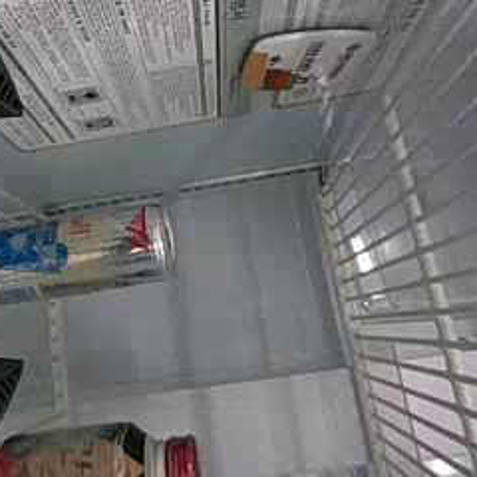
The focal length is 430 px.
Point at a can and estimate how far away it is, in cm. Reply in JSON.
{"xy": [82, 253], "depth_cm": 27.2}
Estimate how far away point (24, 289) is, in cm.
28.2
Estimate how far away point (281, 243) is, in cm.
43.9
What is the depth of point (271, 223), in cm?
44.4
